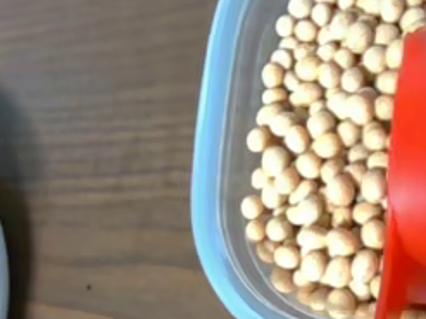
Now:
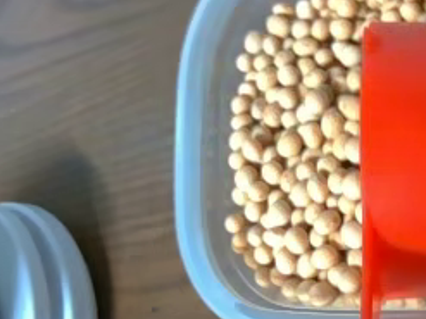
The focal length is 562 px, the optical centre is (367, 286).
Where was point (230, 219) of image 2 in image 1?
[247, 202]
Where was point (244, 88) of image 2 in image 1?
[278, 56]
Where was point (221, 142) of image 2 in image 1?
[249, 113]
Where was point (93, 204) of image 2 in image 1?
[16, 152]
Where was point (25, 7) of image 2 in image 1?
out of view
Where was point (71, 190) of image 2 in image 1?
out of view
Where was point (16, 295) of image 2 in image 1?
out of view
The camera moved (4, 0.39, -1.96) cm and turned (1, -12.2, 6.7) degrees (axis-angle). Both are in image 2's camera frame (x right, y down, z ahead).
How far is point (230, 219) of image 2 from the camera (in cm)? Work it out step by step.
Same point in image 1: (247, 202)
Lens distortion: small
Corrected for the turn = (247, 202) rotated by (-1, 12.2, -6.7) degrees = (360, 221)
Parallax in x = 360 - 230 = 130 px
Pixels from centre = 360 - 367 = -7 px
Depth = (focal length * move right - pixels from centre * move ahead) / parallax = (562 * 4 - (-7) * (-1.96)) / 130 = (2248 - 13.72) / 130 = 2234.28 / 130 = 17.2 cm
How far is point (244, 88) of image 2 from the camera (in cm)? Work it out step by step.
Same point in image 1: (278, 56)
Lens distortion: small
Corrected for the turn = (278, 56) rotated by (-1, 12.2, -6.7) degrees = (373, 76)
Parallax in x = 373 - 244 = 129 px
Pixels from centre = 373 - 367 = 6 px
Depth = (focal length * move right - pixels from centre * move ahead) / parallax = (562 * 4 - 6 * (-1.96)) / 129 = (2248 - (-11.76)) / 129 = 2259.76 / 129 = 17.5 cm
